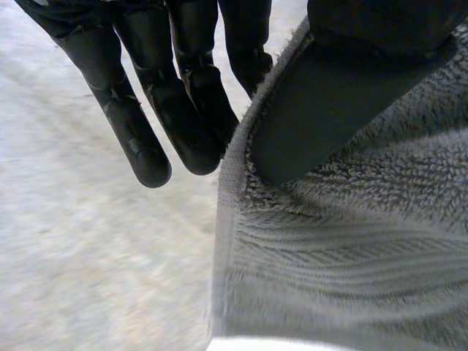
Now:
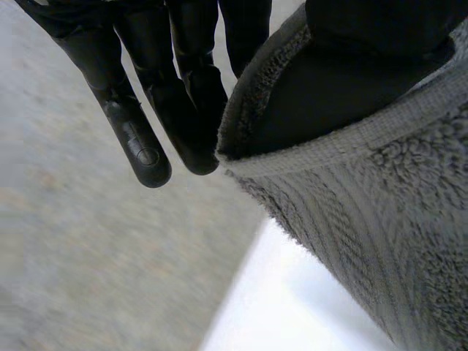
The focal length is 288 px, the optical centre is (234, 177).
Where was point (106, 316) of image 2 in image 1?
out of view
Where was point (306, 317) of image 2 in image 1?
out of view
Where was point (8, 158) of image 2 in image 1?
out of view
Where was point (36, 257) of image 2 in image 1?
out of view
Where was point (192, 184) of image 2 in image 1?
[123, 282]
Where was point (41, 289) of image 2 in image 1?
out of view
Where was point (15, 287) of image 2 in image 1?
out of view
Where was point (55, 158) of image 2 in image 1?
out of view
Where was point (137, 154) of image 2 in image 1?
moved
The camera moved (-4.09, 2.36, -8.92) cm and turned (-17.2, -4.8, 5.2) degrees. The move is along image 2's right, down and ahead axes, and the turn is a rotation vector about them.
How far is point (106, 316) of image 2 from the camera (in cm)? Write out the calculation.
In image 1: out of view, so can't triangulate
Estimated depth ≈ 53.2 cm
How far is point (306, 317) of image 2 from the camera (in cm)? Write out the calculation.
In image 1: out of view, so can't triangulate
Estimated depth ≈ 36.7 cm
